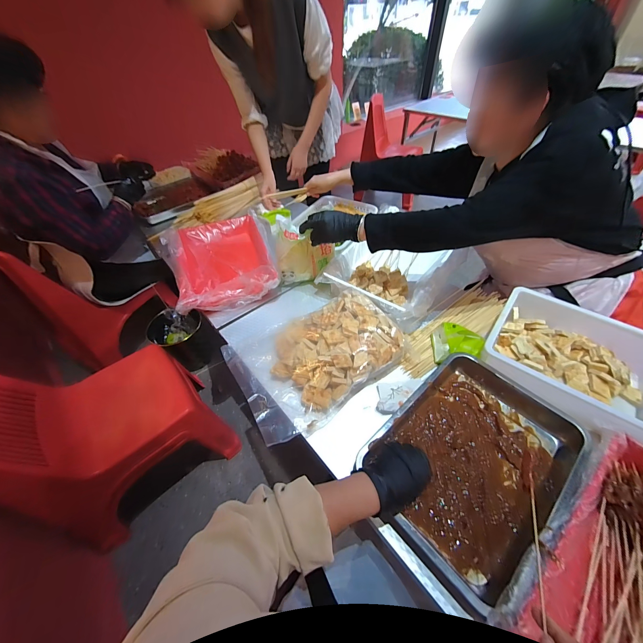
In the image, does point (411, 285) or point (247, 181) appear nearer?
point (411, 285)

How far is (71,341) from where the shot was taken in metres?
1.107

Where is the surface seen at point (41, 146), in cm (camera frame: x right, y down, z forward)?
(-87.4, -54.7, 86.3)

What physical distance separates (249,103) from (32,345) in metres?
1.473

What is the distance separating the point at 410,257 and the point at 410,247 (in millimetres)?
222

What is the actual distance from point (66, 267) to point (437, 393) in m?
1.420

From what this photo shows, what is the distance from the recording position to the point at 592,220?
0.621 meters

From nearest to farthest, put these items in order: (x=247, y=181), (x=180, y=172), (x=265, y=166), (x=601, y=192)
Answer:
(x=601, y=192) < (x=265, y=166) < (x=247, y=181) < (x=180, y=172)

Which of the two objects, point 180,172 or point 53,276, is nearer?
point 53,276

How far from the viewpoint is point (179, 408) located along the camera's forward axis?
819mm

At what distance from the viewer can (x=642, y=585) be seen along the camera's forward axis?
358mm

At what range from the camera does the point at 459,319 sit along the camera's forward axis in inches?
28.05

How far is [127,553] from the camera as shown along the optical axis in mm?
868

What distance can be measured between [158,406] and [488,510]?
2.727 feet

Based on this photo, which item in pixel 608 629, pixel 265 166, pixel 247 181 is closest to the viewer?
pixel 608 629

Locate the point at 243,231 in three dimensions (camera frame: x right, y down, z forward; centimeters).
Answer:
(-27.7, -31.9, 98.5)

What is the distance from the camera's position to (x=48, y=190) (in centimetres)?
82.8

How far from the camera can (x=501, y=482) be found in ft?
1.542

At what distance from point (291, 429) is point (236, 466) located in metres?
0.667

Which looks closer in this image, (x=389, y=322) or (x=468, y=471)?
(x=468, y=471)

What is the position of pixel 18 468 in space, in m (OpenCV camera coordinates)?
(-0.656, 0.318, 0.598)

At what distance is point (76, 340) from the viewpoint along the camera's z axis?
1.108 m

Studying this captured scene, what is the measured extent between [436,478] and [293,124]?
1308 millimetres
